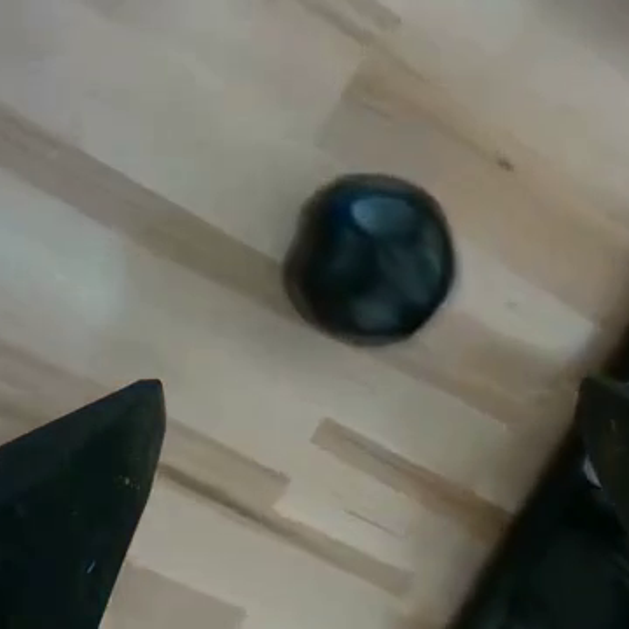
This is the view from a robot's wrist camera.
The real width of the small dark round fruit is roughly 5.3 cm.
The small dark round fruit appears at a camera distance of 17.4 cm.
